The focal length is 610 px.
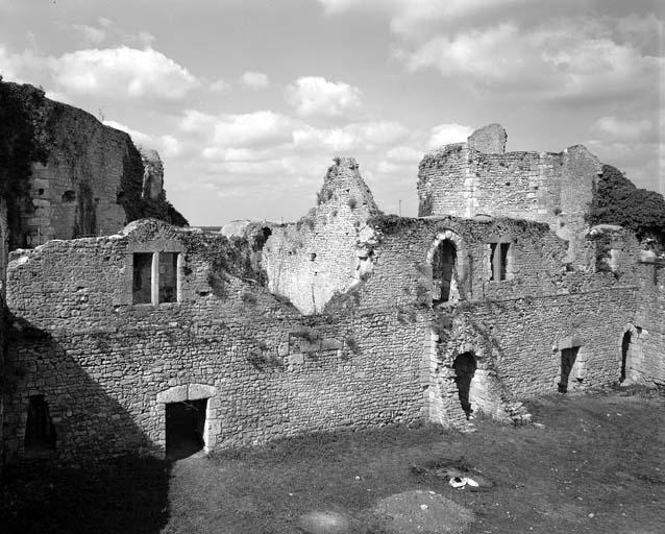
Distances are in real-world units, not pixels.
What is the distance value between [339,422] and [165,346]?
16.2 ft

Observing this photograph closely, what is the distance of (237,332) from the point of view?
46.2 ft

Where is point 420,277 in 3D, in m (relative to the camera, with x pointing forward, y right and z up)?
(18.77, 2.70, -0.34)

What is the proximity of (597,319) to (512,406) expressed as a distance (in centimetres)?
649

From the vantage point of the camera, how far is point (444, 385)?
16.6m

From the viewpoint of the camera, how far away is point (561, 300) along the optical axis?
20.7 m

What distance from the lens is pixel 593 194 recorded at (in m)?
24.9

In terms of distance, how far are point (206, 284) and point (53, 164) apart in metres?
5.86

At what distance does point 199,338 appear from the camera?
44.7 ft

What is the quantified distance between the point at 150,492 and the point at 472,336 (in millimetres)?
9568

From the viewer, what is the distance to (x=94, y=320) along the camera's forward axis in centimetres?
1291

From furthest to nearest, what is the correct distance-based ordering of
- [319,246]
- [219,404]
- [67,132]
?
[319,246]
[67,132]
[219,404]

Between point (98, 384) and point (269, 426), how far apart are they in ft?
13.3

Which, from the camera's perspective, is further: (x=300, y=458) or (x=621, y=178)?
(x=621, y=178)

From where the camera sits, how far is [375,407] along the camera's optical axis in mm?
16109

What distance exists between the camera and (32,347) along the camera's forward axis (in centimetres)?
1200

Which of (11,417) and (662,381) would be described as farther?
(662,381)

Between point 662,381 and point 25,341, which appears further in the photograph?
point 662,381

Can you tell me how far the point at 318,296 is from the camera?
2127 centimetres

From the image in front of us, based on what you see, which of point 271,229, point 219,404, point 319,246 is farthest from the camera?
point 271,229

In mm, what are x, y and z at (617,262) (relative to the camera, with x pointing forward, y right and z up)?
(22500, 10485, 173)

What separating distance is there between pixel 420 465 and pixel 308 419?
2.90 m

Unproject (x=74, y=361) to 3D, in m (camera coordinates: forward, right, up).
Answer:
(12.37, -5.22, -1.91)
